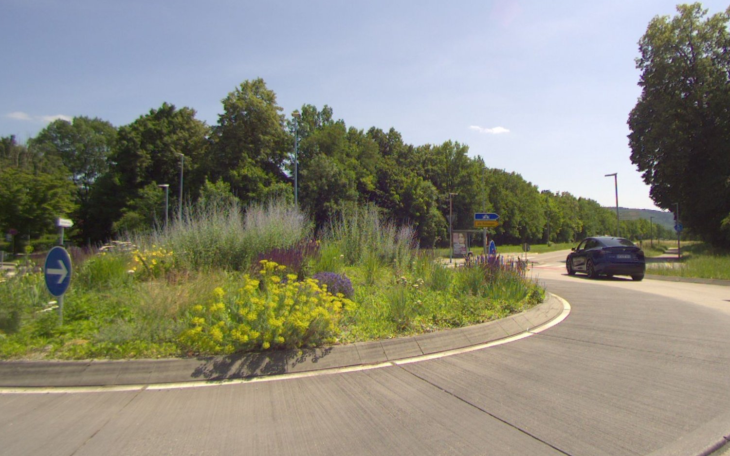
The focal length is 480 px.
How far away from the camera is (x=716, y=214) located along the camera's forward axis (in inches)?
1536

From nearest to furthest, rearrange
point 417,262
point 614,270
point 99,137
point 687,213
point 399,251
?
point 417,262, point 399,251, point 614,270, point 687,213, point 99,137

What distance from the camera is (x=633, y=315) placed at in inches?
303

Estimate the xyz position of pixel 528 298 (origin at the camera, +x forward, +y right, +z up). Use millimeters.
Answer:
(8258, 2883, -1195)

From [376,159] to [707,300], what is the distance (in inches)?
1968

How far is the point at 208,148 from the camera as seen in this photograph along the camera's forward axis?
50.7m

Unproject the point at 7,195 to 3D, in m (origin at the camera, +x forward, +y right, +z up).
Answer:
(47.49, -33.15, 2.97)

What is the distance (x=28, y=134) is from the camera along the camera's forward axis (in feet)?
201

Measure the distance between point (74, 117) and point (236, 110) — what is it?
951 inches

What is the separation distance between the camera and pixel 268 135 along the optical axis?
170 feet

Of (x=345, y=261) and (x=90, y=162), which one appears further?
(x=90, y=162)

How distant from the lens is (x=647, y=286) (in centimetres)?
1261

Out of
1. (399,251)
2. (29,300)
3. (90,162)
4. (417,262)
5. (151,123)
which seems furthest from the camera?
(90,162)

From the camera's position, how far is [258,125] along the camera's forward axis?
50964mm

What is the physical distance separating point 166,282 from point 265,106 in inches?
1809

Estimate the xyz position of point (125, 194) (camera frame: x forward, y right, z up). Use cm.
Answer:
(5316, -2533, 343)

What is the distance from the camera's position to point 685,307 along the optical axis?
850 centimetres

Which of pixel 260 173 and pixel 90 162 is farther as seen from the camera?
pixel 90 162

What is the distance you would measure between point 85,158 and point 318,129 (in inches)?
1217

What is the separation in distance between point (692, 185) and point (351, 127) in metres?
38.4

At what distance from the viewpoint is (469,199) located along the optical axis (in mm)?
68593

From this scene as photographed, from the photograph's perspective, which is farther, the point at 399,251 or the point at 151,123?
the point at 151,123

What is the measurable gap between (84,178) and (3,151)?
877 cm
